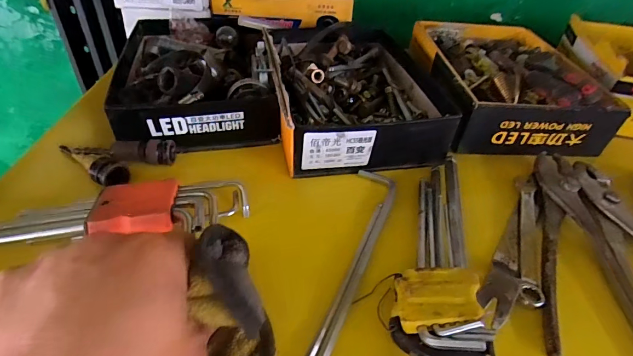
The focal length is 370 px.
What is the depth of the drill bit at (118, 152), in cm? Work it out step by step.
Edge pixels: (60, 149), (177, 149)
True size ≈ 10.1 cm
Apparent size = 177 - 60 = 117 px
Depth = focal length * true size / apparent size = 370 * 10.1 / 117 = 31.9 cm
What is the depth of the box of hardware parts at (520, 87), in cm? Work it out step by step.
Edge pixels: (415, 24), (629, 115)
True size ≈ 26.6 cm
Apparent size = sqrt((629 - 415)^2 + (115 - 24)^2) = 233 px
Depth = focal length * true size / apparent size = 370 * 26.6 / 233 = 42.2 cm
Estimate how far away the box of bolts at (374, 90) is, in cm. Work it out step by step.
Edge pixels: (280, 109), (459, 110)
True size ≈ 19.0 cm
Apparent size = sqrt((459 - 280)^2 + (110 - 109)^2) = 179 px
Depth = focal length * true size / apparent size = 370 * 19.0 / 179 = 39.3 cm
